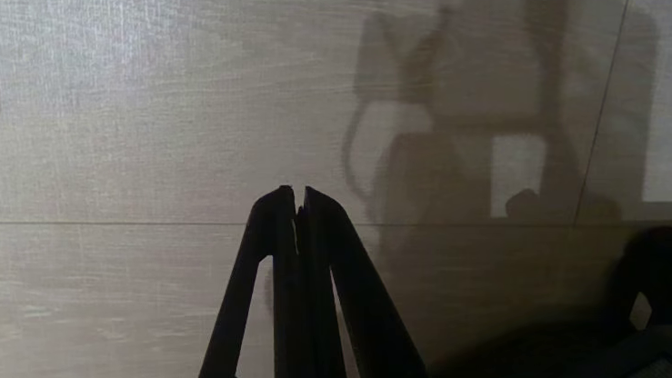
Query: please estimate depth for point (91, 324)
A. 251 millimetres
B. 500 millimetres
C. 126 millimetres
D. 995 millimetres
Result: B. 500 millimetres
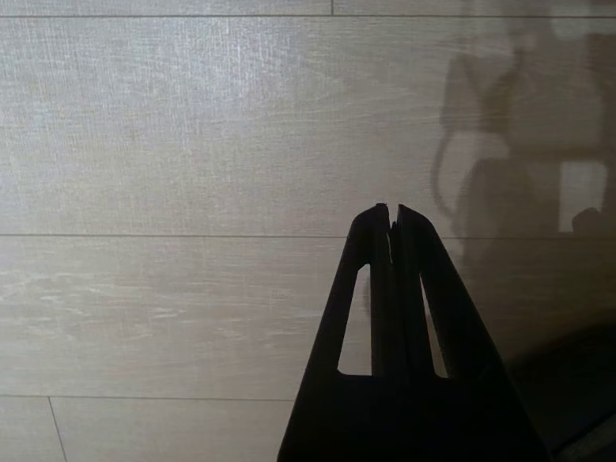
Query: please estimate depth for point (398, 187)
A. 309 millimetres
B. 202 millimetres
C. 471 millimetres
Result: C. 471 millimetres
